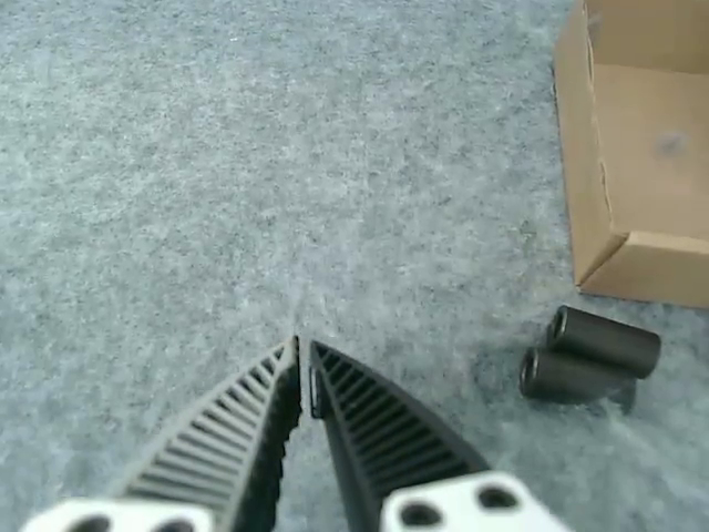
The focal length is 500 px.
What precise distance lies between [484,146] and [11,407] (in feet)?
0.82

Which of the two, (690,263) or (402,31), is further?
(402,31)

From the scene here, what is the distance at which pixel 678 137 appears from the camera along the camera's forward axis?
27.2 cm

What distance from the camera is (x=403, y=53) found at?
0.30m

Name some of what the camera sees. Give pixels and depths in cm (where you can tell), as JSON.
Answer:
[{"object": "box", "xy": [643, 166], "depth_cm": 26.5}, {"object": "sleeves", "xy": [587, 355]}]

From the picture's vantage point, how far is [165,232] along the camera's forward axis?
245mm

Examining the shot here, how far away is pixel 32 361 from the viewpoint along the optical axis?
216mm

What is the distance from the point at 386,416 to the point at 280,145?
0.655 ft

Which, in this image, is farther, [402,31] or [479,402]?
[402,31]

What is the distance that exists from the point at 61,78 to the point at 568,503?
1.115ft

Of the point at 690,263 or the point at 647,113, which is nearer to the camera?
the point at 690,263

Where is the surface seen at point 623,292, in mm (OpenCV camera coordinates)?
(118, 9, 220)

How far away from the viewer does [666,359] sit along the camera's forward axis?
8.31 inches

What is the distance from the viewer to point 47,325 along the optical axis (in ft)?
0.73

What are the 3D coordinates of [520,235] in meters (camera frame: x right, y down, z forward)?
(0.080, -0.017, 0.240)

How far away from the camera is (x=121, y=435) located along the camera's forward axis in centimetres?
20.0

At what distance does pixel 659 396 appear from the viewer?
8.03 inches

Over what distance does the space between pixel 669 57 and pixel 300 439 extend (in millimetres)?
292
